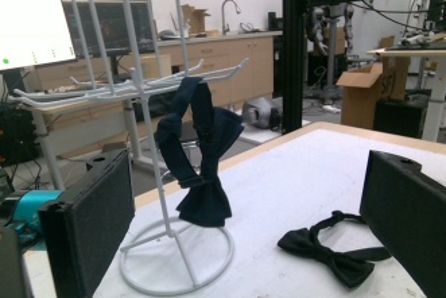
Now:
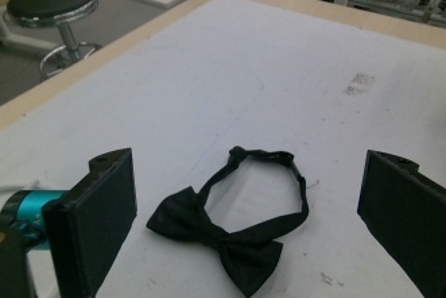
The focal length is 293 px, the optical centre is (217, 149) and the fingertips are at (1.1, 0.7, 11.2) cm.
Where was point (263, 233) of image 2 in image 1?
[358, 255]
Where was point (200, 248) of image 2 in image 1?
[314, 262]
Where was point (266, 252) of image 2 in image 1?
[361, 265]
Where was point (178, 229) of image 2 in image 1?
[299, 247]
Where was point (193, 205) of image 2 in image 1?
[309, 234]
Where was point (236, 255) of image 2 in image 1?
[340, 262]
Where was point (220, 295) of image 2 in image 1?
[330, 288]
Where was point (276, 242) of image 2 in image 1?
[369, 262]
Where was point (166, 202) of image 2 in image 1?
[289, 233]
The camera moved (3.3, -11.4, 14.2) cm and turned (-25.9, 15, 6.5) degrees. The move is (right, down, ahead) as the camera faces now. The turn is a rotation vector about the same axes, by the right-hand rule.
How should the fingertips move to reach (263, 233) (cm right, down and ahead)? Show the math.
Match in image 1: (358, 255)
Lens distortion: small
Without the rotation = (358, 255) rotated by (25.9, -15, -6.5) degrees = (270, 104)
Parallax in y = 104 − 233 = -129 px
Pixels from centre = 104 − 149 = -45 px
Depth = (focal length × move down − pixels from centre × move ahead) / parallax = (293 × (-11.4) − (-45) × 14.2) / (-129) = (-3340.2 − (-639)) / (-129) = -2701.2 / (-129) = 20.9 cm
Right of the camera = (x − centre x) × depth / focal length = (263 − 217) × 20.9 / 293 = 3.3 cm
Down from the camera = (y − centre y) × depth / focal length = (233 − 149) × 20.9 / 293 = 6.0 cm
Offset = (right, down, depth) − fingertips = (3.3, 6.0, 20.9) − (1.1, 0.7, 11.2) = (2.2, 5.3, 9.7) cm
Between the fingers? no
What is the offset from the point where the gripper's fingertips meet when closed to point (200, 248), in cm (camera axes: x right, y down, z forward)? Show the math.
Match in image 1: (314, 262)
Lens distortion: small
Without the rotation = (314, 262) rotated by (25.9, -15, -6.5) degrees = (234, 116)
Parallax in y = 116 − 248 = -132 px
Pixels from centre = 116 − 149 = -33 px
Depth = (focal length × move down − pixels from centre × move ahead) / parallax = (293 × (-11.4) − (-33) × 14.2) / (-132) = (-3340.2 − (-468.6)) / (-132) = -2871.6 / (-132) = 21.8 cm
Right of the camera = (x − centre x) × depth / focal length = (200 − 217) × 21.8 / 293 = -1.3 cm
Down from the camera = (y − centre y) × depth / focal length = (248 − 149) × 21.8 / 293 = 7.4 cm
Offset = (right, down, depth) − fingertips = (-1.3, 7.4, 21.8) − (1.1, 0.7, 11.2) = (-2.4, 6.7, 10.6) cm
Between the fingers? no
